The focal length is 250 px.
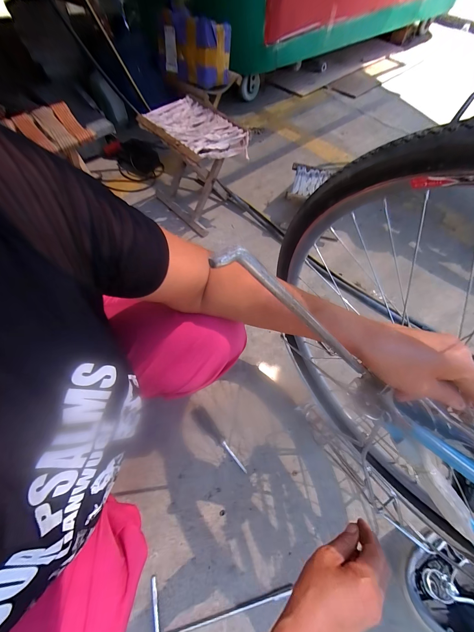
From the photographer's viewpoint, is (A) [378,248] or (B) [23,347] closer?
(B) [23,347]

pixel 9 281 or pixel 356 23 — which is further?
pixel 356 23

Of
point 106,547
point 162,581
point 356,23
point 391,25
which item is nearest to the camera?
point 106,547

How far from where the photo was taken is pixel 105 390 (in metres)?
0.236

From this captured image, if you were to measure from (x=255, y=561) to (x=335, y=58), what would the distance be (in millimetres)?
2593

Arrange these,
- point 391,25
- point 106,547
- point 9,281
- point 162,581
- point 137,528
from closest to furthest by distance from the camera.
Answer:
point 9,281 < point 106,547 < point 137,528 < point 162,581 < point 391,25

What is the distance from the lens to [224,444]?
2.135 feet

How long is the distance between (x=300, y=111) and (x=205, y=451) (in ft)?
5.730

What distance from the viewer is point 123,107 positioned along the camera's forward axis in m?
1.175

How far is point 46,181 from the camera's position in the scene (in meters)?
0.161

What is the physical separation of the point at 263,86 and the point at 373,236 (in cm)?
130.4

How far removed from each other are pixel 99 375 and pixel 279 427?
56.0 centimetres

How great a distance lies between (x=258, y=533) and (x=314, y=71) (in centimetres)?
246.3

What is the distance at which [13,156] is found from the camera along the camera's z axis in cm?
14.7

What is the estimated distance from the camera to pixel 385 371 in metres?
0.248

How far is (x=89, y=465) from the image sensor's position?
237 millimetres

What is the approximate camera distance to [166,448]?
0.639 m

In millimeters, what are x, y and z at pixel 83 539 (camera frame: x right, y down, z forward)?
(-149, 218, 243)

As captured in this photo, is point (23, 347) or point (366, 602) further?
point (366, 602)

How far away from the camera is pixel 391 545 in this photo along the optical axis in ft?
1.923

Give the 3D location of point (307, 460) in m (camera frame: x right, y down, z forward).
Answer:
(0.179, 0.369, 0.634)

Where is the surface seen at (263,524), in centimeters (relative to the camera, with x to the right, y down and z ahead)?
(6.2, 48.6, 57.9)

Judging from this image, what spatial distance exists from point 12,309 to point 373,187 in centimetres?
32.8
